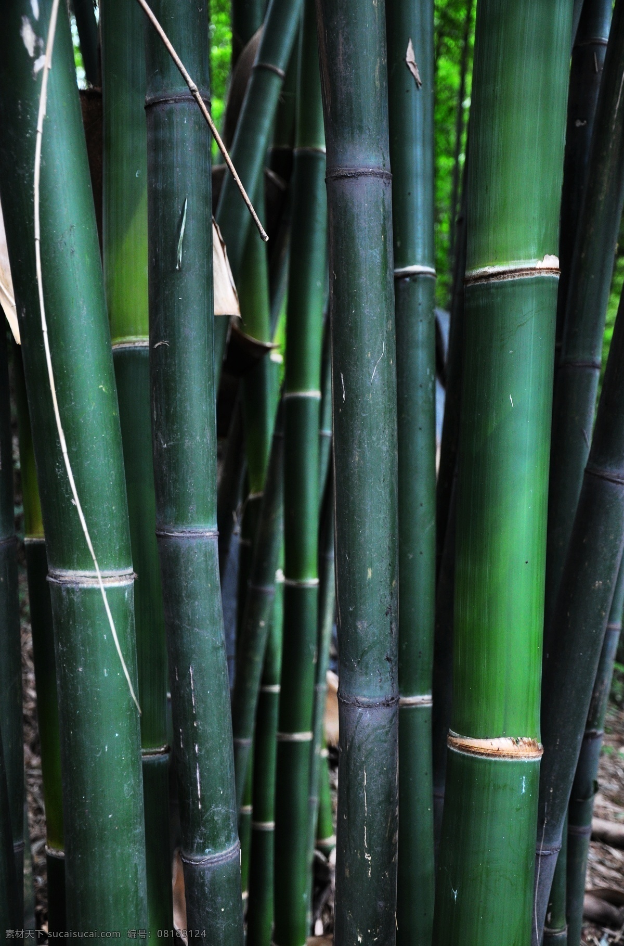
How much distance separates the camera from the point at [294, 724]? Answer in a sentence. It's 1.504 m away.
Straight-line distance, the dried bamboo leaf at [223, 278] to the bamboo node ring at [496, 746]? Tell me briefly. Looks like 0.503 m.
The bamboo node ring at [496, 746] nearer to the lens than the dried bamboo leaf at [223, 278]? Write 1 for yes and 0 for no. 1
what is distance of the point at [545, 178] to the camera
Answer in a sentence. The depth is 0.825 m.
